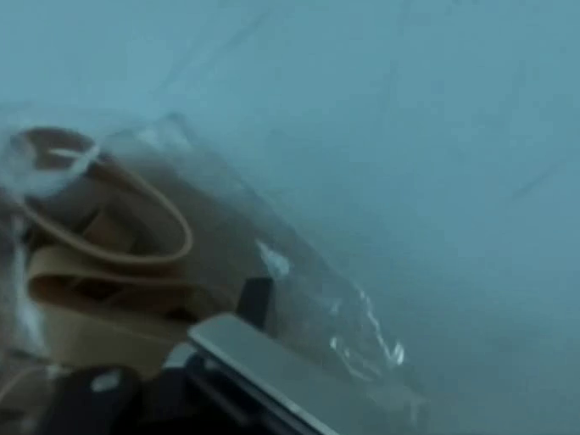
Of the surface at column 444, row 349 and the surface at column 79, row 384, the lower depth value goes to the surface at column 79, row 384.
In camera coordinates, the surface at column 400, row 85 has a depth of fifteen centimetres.
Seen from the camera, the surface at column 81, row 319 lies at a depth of fourteen centimetres.
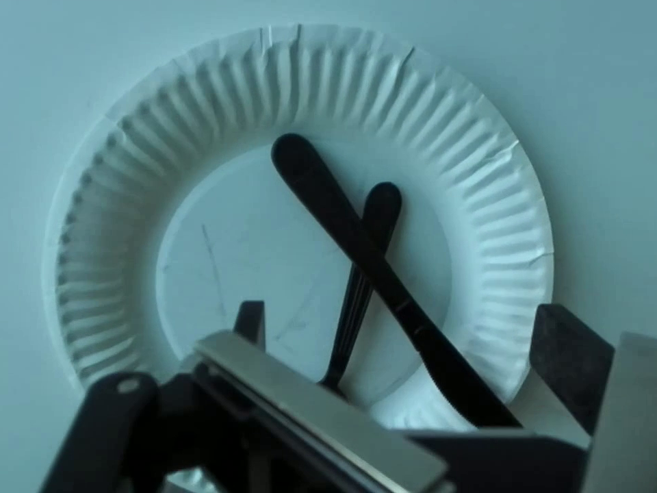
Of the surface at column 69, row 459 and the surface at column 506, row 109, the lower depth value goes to the surface at column 69, row 459.
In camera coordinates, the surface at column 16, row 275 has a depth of twenty-two centimetres.
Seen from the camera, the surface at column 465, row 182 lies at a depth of twenty-three centimetres.
